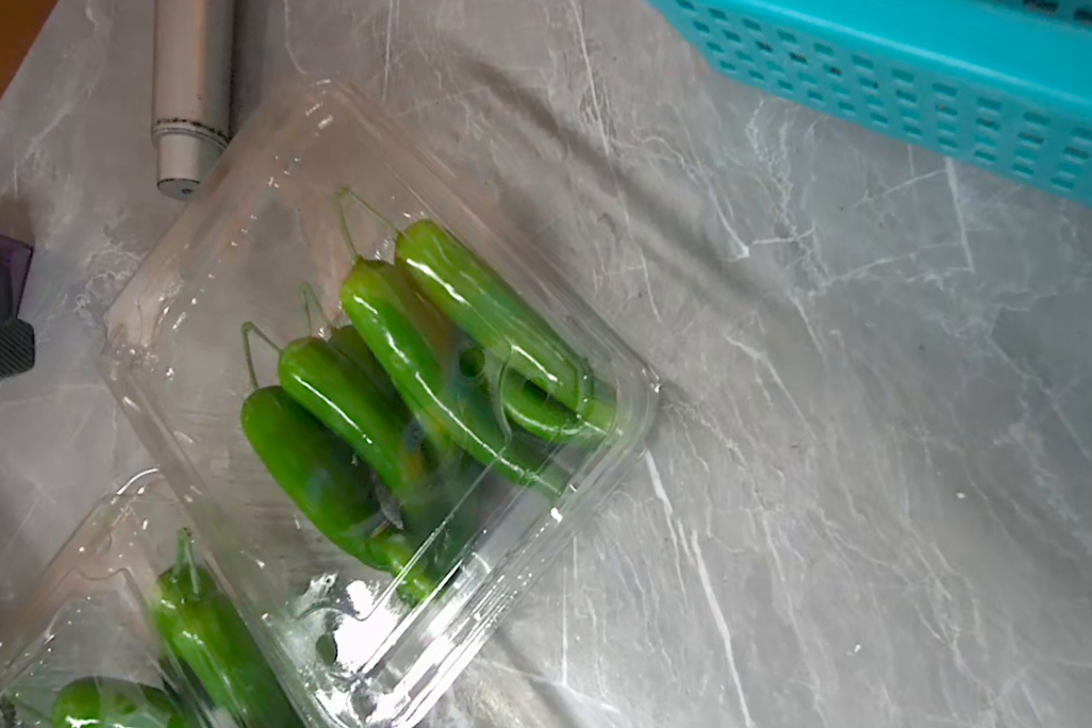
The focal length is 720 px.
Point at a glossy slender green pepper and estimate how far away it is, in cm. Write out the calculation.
Location: (412, 338)
Opposite edges: (356, 264), (517, 481)
Apparent size = √((517 - 356)² + (481 - 264)²) = 270 px
Actual size ≈ 8.5 cm
Distance from the camera = focal length · actual size / apparent size = 720 · 8.5 / 270 = 22.7 cm
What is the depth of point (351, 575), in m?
0.26
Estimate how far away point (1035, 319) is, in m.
0.21
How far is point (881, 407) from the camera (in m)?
0.22
